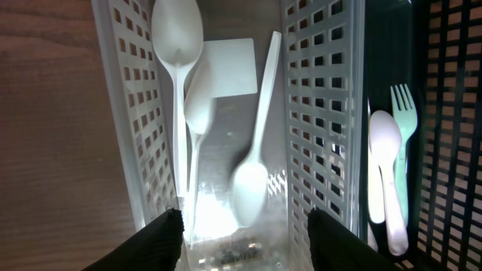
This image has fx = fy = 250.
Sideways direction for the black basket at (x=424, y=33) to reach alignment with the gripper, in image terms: left.
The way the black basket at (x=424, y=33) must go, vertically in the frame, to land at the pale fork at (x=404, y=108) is down.
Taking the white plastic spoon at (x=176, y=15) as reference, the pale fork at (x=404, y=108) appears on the right side in the photo.
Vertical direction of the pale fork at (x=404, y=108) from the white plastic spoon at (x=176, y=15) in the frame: down
